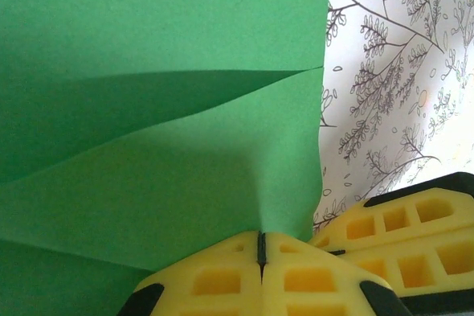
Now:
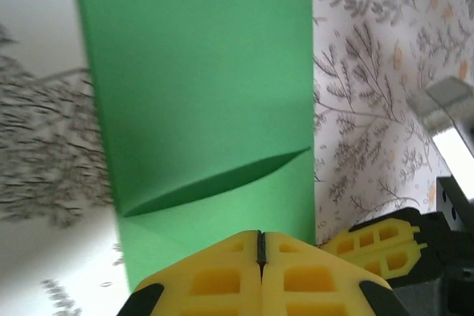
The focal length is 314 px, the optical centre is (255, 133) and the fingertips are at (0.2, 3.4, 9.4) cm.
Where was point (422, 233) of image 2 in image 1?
out of view
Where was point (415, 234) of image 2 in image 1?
out of view
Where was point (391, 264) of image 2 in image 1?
[448, 263]
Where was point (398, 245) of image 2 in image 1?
[456, 231]
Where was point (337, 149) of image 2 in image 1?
[358, 77]
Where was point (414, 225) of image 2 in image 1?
out of view
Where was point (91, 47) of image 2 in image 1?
out of view
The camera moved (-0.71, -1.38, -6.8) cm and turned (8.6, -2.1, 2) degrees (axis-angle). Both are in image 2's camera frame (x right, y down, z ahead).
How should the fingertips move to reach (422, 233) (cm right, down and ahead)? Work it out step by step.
In image 1: out of view, so can't triangulate
Depth ≈ 14.6 cm
Right of the camera = (x - centre x) × depth / focal length = (422 - 255) × 14.6 / 314 = 7.8 cm
Down from the camera = (y - centre y) × depth / focal length = (233 - 133) × 14.6 / 314 = 4.6 cm
Offset = (right, down, depth) - fingertips = (7.8, 4.6, 14.6) - (0.2, 3.4, 9.4) = (7.6, 1.2, 5.2) cm
Between the fingers? no
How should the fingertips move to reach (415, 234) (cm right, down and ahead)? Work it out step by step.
In image 1: out of view, so can't triangulate
Depth ≈ 14.7 cm
Right of the camera = (x - centre x) × depth / focal length = (415 - 255) × 14.7 / 314 = 7.5 cm
Down from the camera = (y - centre y) × depth / focal length = (234 - 133) × 14.7 / 314 = 4.7 cm
Offset = (right, down, depth) - fingertips = (7.5, 4.7, 14.7) - (0.2, 3.4, 9.4) = (7.3, 1.3, 5.3) cm
Between the fingers? no
